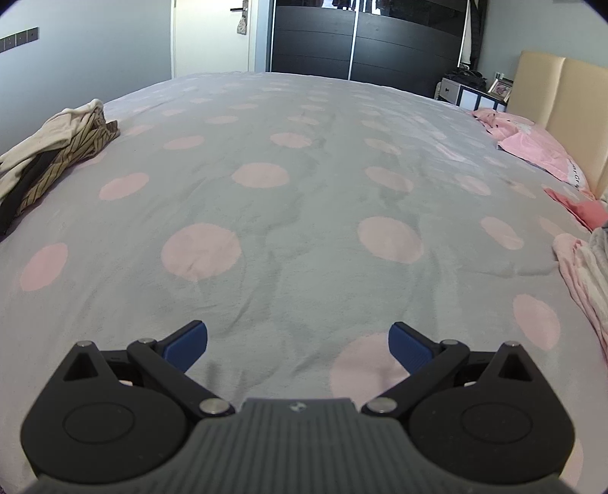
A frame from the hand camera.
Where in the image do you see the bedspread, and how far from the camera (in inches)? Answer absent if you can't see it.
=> (304, 190), 12.1 inches
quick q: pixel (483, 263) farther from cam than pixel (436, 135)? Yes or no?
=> no
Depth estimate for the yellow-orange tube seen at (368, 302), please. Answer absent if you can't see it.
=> absent
